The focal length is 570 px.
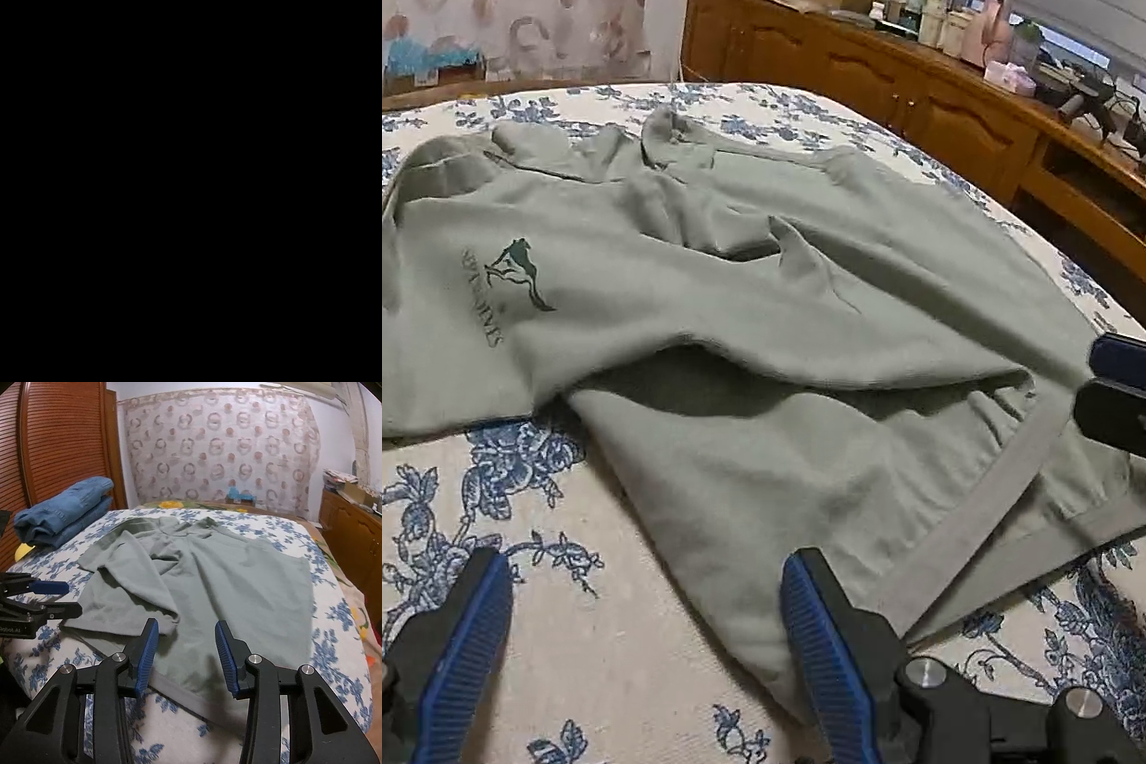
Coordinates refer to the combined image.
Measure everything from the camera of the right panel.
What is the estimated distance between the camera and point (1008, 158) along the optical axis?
1.196 meters

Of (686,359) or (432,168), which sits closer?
(686,359)

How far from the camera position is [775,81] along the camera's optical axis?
67.79 inches

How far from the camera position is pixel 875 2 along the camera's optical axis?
5.063 feet

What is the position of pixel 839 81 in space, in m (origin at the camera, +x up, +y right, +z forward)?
(0.882, 0.260, 1.515)

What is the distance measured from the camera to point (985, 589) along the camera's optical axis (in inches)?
5.52

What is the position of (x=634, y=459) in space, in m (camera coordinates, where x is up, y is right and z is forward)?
(-0.019, -0.032, 0.137)

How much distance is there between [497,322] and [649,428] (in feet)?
0.212

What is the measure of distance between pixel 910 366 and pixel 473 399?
0.134 meters

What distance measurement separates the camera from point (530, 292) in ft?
0.537

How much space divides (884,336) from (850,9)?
1.767 meters

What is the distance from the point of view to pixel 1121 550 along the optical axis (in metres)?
0.173

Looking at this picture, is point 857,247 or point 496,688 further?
point 857,247

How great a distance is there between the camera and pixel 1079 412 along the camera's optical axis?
157 mm

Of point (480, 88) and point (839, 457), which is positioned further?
point (480, 88)

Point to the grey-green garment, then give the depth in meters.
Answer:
[748, 356], 0.160 meters

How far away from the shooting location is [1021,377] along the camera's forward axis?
20.4 cm
